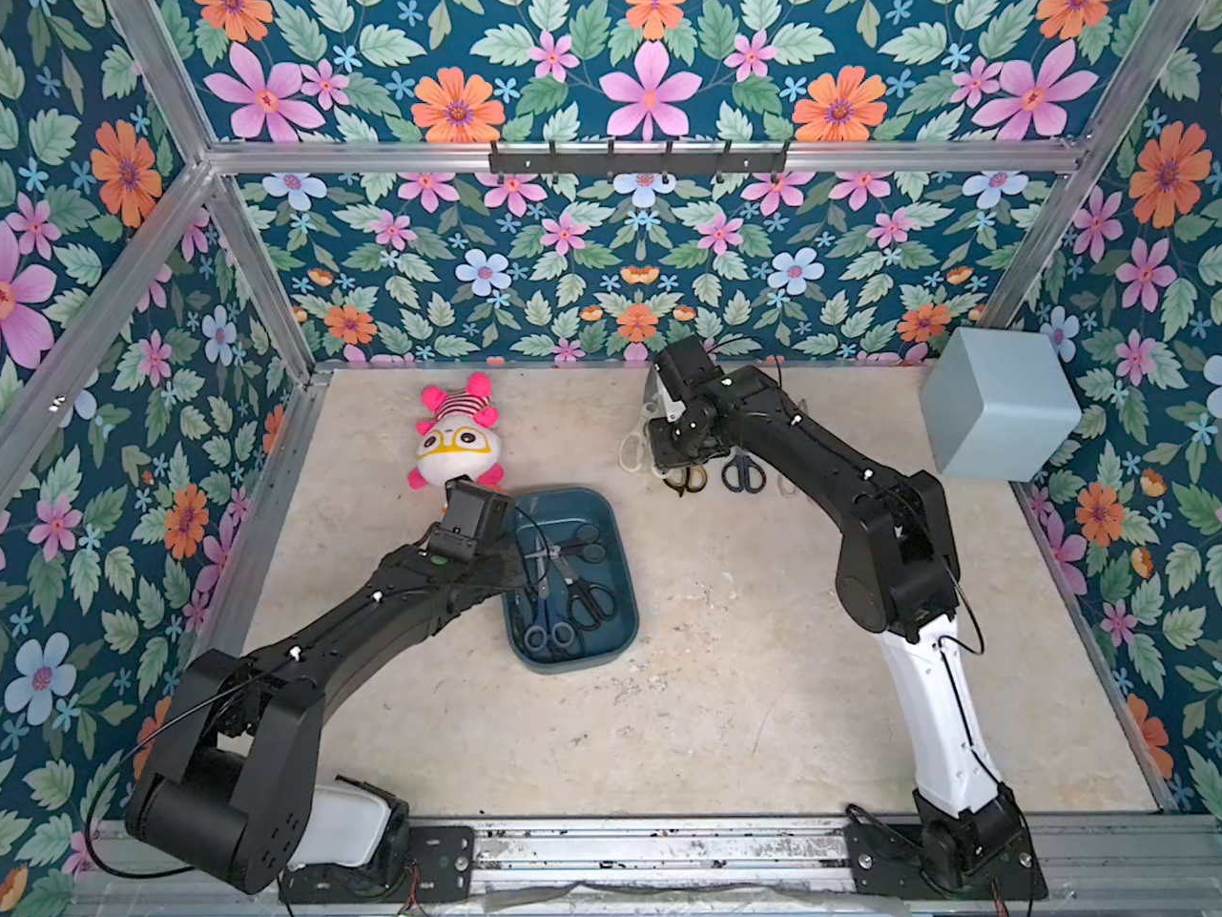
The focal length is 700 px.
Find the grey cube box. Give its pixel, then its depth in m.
(997, 404), 0.967 m
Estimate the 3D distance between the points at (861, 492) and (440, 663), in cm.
57.8
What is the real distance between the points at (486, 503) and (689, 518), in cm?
41.2
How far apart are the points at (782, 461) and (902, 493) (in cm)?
11.6
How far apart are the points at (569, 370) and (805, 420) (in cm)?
61.0
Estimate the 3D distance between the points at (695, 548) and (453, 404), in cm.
43.3
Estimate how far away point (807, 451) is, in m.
0.665
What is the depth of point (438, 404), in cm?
111.1
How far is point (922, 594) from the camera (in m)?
0.610
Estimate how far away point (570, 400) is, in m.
1.189
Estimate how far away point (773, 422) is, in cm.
70.1
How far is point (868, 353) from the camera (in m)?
1.256
